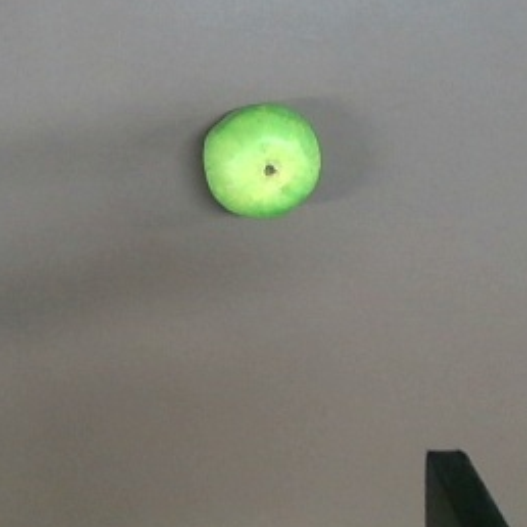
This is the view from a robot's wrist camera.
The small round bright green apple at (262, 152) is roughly 75 mm across.
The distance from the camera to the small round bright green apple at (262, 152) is 505 mm.
